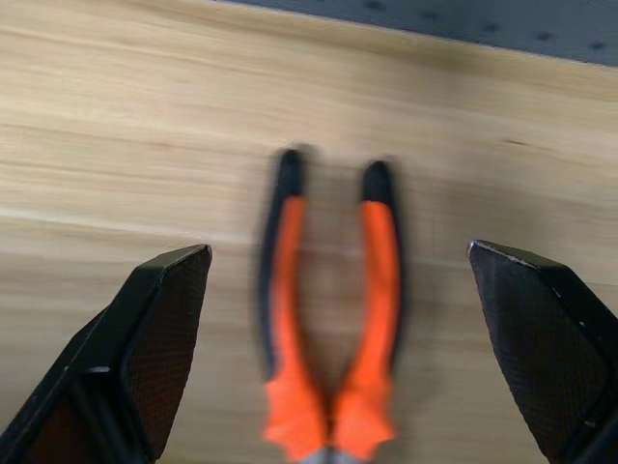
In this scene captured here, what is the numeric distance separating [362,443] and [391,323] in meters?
0.041

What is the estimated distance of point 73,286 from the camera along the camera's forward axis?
14.2 cm

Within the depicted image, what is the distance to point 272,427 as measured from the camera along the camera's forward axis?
12.5 cm

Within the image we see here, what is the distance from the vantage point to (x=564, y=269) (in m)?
0.074

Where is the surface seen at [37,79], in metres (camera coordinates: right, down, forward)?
(-0.109, -0.061, 0.155)

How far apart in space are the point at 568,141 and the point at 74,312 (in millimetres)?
226

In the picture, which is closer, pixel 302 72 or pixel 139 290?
pixel 139 290

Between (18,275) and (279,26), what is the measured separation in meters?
0.149

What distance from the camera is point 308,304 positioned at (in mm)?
149

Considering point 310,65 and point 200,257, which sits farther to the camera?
point 310,65

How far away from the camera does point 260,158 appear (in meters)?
0.159

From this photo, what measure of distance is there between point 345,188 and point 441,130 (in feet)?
0.174

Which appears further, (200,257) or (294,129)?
(294,129)

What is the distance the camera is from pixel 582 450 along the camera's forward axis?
6.2 cm

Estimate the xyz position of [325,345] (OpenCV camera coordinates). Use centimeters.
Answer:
(1.0, 4.6, 14.6)

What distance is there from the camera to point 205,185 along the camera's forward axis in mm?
154

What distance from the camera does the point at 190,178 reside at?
0.506 ft

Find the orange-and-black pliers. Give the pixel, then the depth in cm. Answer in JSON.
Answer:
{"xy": [288, 319], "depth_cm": 13.4}
